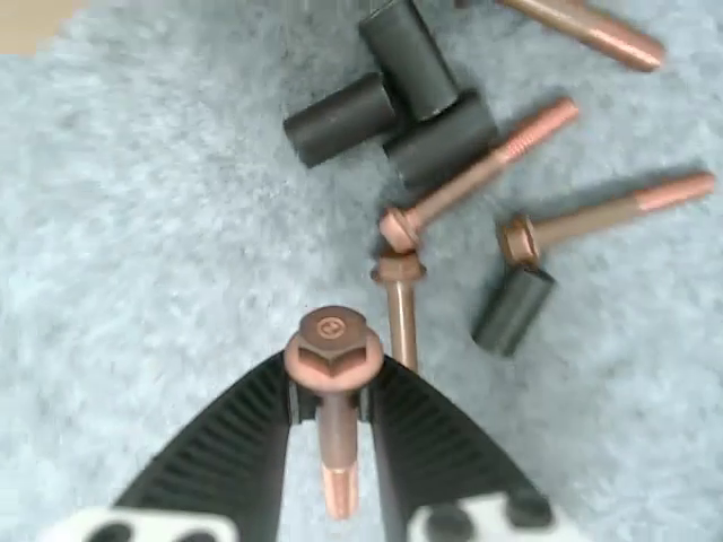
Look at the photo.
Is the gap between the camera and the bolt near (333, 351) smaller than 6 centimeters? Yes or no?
No

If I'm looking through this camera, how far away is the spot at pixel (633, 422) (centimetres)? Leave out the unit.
22.4

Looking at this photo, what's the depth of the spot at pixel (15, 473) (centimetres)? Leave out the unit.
23.4

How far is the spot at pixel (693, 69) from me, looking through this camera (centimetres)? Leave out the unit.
16.9

